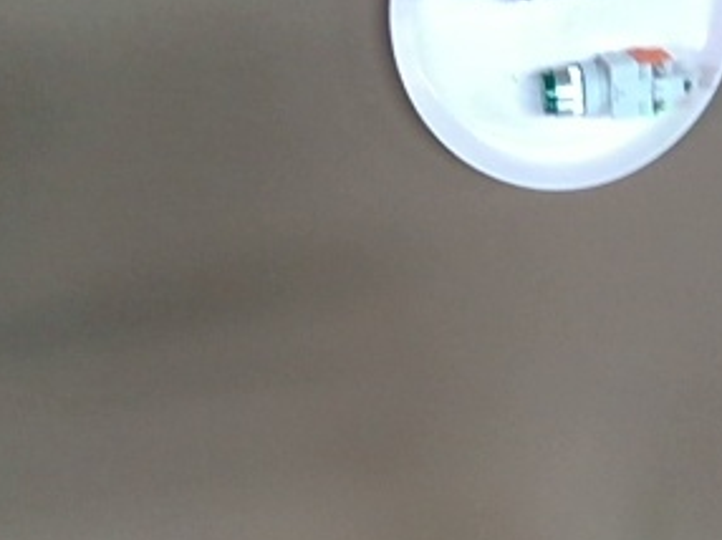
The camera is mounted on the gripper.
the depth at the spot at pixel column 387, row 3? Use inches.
21.2 inches.

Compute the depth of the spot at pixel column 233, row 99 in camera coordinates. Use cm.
55.8 centimetres.

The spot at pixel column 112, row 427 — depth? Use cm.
63.4 centimetres.

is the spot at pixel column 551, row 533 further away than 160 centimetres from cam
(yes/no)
No.

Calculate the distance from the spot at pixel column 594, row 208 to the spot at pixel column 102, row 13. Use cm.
28.7 centimetres.

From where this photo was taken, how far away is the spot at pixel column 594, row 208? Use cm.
57.5 centimetres.

